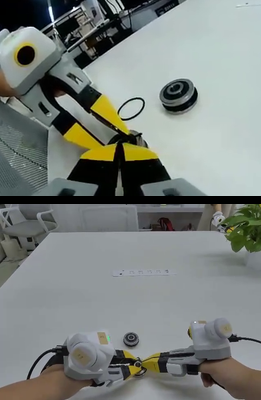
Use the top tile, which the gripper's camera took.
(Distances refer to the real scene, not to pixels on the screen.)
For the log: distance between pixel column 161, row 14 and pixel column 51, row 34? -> 370.3 cm.
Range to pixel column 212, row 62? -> 19.0 cm.
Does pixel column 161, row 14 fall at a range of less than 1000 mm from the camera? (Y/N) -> N.
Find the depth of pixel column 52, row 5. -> 335.3 cm.
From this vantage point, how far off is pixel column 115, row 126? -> 14.2 cm.
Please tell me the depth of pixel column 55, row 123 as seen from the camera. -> 14.0 cm.
